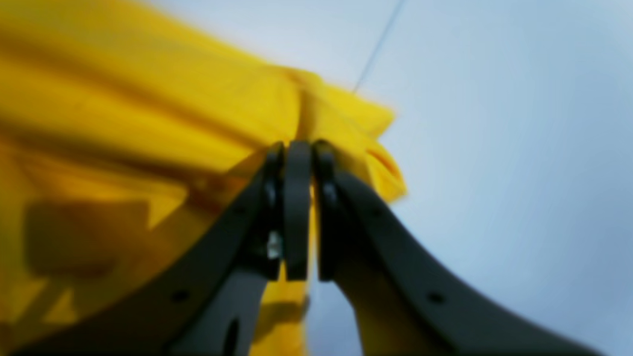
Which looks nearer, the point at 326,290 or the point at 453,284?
the point at 453,284

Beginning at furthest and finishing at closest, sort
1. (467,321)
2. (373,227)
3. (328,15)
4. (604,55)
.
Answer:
(604,55) > (328,15) > (373,227) > (467,321)

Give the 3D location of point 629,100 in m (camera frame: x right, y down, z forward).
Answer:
(0.311, -0.077, 0.335)

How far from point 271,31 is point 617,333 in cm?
46.1

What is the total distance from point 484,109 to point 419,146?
70mm

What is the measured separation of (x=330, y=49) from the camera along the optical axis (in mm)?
206

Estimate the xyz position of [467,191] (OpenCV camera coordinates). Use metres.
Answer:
(0.119, 0.011, 0.265)

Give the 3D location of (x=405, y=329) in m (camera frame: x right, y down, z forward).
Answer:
(0.016, 0.028, 0.061)

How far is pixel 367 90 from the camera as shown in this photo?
0.720ft

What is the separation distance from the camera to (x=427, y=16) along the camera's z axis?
0.236 meters

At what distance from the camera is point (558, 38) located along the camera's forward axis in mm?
292

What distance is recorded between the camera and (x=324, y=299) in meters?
0.219

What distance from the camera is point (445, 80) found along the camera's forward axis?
0.809 ft

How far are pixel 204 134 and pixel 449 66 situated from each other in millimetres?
188

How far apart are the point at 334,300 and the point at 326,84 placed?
142 mm

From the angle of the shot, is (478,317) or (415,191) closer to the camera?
(478,317)

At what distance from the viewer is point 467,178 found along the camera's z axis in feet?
0.865

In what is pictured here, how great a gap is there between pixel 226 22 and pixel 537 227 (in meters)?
0.307

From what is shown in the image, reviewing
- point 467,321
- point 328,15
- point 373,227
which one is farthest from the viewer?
point 328,15

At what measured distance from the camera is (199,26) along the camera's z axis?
172 millimetres

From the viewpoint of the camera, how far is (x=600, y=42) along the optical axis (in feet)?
1.027

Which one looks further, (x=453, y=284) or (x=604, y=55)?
(x=604, y=55)
